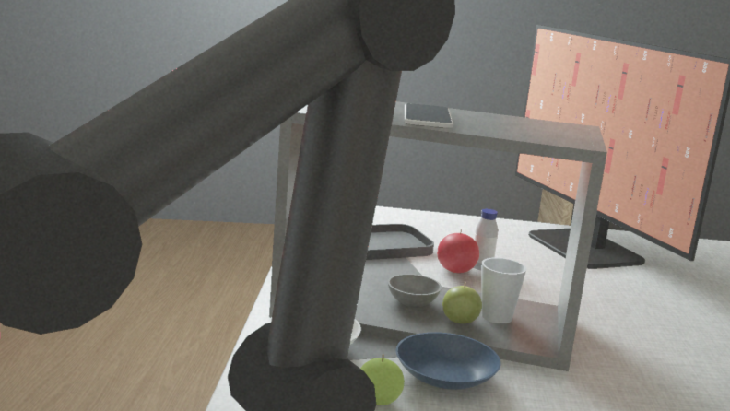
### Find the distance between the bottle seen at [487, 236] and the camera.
5.1 ft

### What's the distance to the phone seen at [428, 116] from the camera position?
3.9 ft

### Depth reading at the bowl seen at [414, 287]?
4.5 ft

